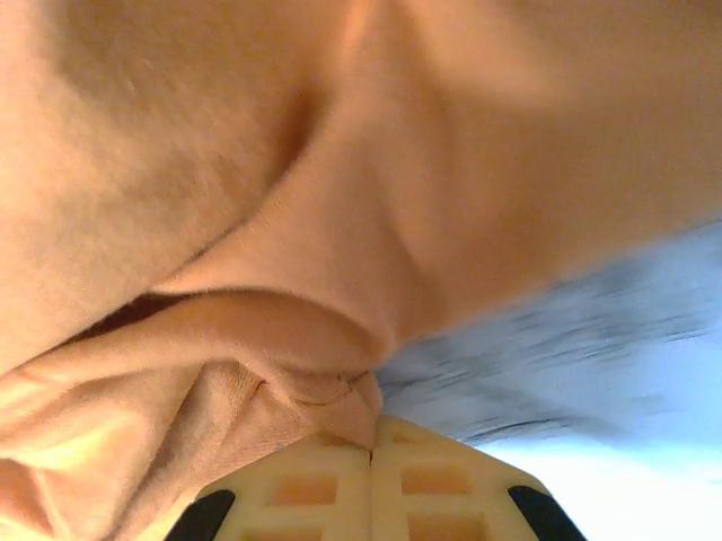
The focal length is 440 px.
sensor-to-surface at [86, 200] distance	8.3 centimeters.
the surface at [86, 200] / the surface at [616, 160] distance	10.2 centimeters.
the surface at [616, 160] depth from viewpoint	8.5 centimeters.
the surface at [100, 386] distance to camera	9.9 centimeters.
the surface at [354, 131] camera depth	8.2 centimeters.
